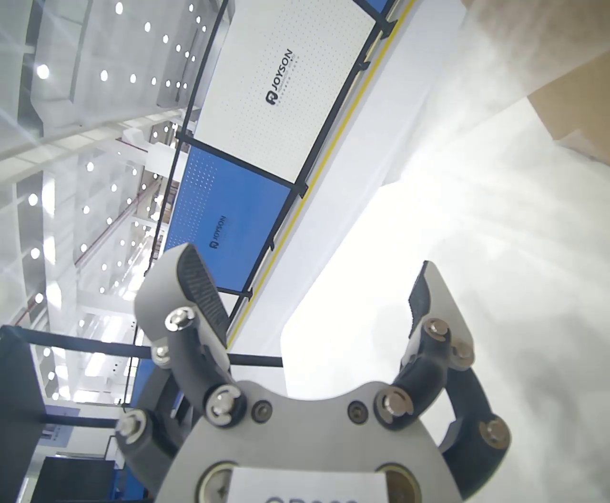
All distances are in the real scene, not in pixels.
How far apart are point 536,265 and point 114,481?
312.2 centimetres

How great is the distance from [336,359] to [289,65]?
2.122 m

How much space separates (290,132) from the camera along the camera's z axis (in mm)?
1964

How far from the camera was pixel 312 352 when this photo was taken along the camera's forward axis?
0.330 m

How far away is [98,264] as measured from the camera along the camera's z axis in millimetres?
4897

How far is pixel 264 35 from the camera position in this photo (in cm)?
155.9

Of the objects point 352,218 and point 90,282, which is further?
point 90,282

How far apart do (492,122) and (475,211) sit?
0.084 metres

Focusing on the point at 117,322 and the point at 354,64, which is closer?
the point at 354,64

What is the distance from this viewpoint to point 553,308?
0.128m

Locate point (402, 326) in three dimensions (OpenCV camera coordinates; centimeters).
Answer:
(8.8, 7.2, 21.5)

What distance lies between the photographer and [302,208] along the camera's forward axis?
2.235 metres

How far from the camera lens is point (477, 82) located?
8.19 inches

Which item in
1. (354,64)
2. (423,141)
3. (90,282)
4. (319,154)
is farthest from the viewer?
(90,282)

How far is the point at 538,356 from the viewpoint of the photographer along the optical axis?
0.127m

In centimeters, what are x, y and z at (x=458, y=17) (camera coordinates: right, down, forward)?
(80.4, -127.6, 110.1)

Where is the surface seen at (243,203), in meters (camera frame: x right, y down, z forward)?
(-0.644, -0.467, 2.202)

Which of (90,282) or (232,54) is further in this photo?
(90,282)

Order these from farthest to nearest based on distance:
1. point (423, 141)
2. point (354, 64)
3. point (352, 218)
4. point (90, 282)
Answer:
point (90, 282), point (354, 64), point (352, 218), point (423, 141)

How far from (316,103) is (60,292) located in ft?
18.516

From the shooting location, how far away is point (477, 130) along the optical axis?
0.653 feet

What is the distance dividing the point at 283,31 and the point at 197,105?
845mm

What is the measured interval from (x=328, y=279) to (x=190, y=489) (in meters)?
0.299
